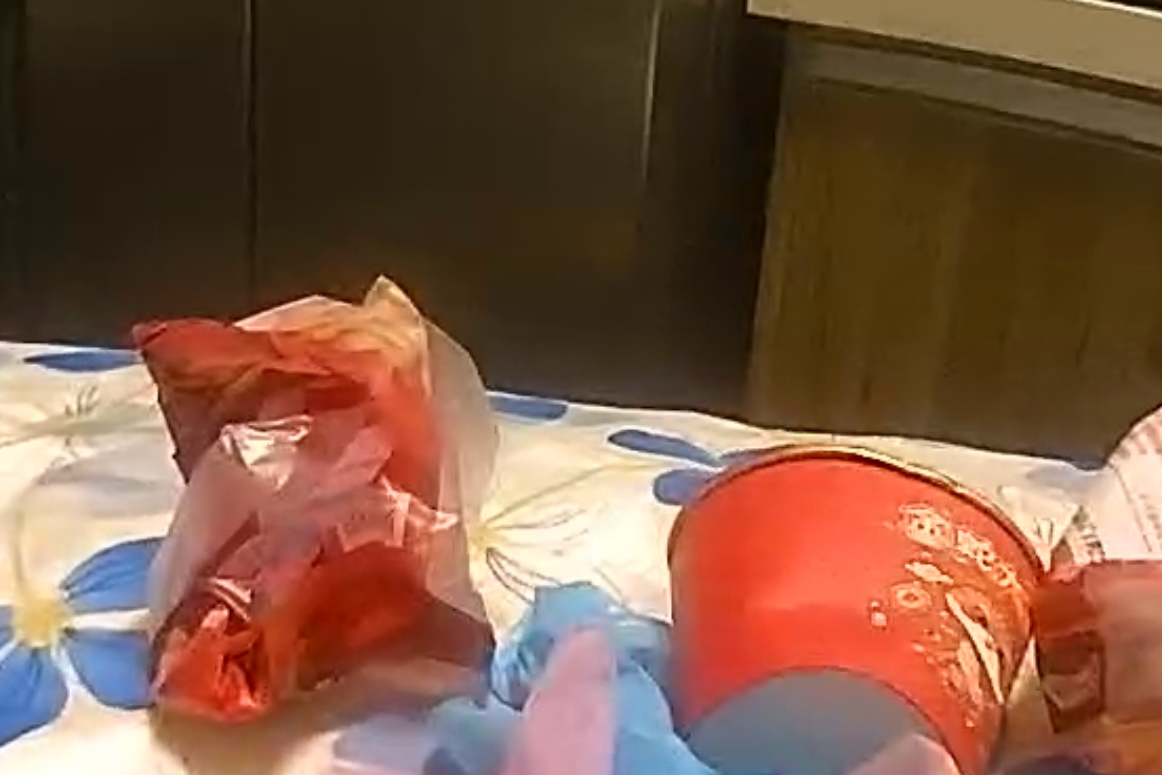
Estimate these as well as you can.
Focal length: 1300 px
Query: When adding a border on one side to centre the red paper cup, which side is left without a border, left or right?
Result: Left.
Query: If only the left half of the picture were blacked out, would the red crumpled bag at (321, 517) be mostly blacked out too?
Result: Yes.
